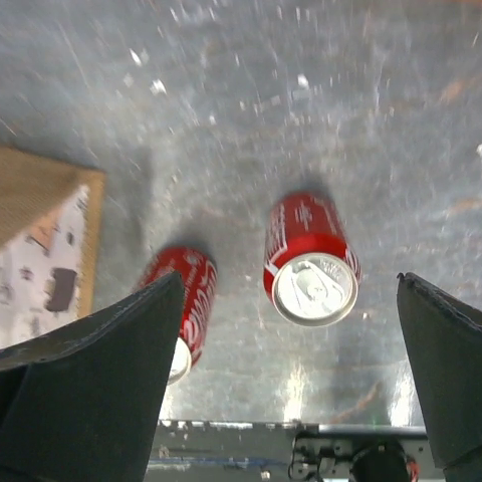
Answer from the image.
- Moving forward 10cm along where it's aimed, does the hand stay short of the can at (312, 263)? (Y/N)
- N
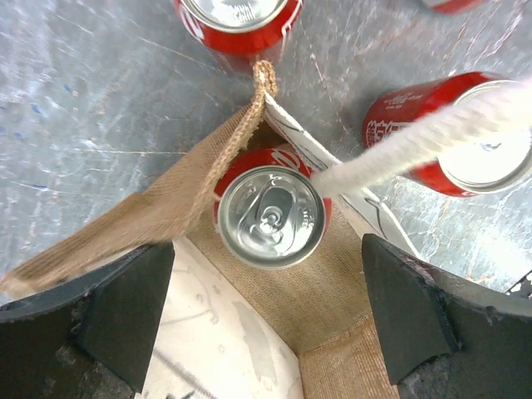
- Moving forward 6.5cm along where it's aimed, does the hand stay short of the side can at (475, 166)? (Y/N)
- N
